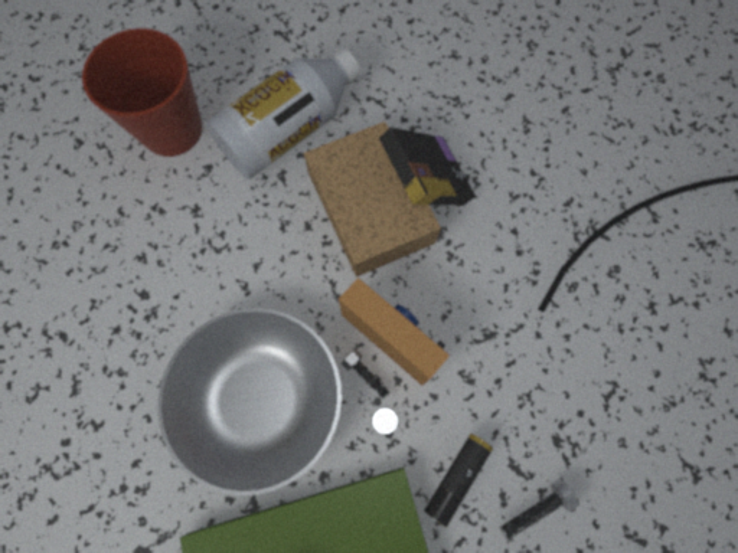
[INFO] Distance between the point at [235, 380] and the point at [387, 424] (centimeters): 13.1
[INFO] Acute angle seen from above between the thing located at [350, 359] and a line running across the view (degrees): 46
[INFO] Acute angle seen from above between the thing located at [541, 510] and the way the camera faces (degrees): 60
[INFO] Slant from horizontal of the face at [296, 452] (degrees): 44
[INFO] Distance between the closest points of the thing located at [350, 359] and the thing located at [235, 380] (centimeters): 1.6
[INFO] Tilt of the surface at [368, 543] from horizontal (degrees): 0
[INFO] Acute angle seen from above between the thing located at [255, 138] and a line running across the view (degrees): 41
